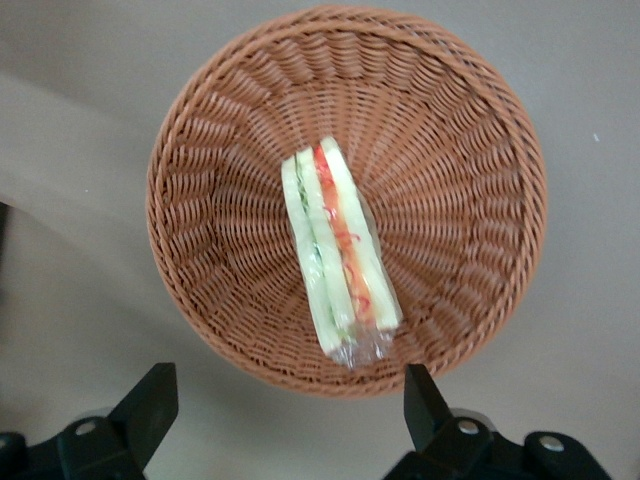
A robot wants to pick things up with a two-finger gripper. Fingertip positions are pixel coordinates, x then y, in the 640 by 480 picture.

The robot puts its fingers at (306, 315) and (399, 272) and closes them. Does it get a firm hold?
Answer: Yes

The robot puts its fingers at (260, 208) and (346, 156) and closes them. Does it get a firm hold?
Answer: No

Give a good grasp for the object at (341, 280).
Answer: [[289, 297], [402, 257]]

